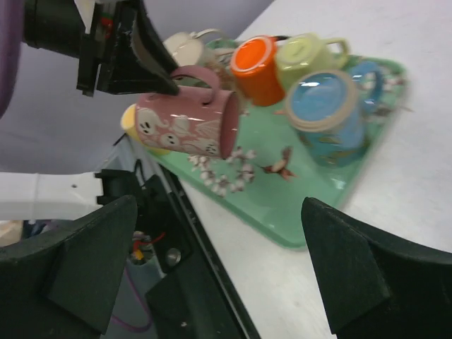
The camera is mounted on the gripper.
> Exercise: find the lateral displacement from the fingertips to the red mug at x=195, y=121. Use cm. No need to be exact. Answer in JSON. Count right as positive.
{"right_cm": -3}
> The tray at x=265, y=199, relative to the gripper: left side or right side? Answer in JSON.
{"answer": "right"}
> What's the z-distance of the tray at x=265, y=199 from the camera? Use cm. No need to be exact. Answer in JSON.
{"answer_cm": 43}
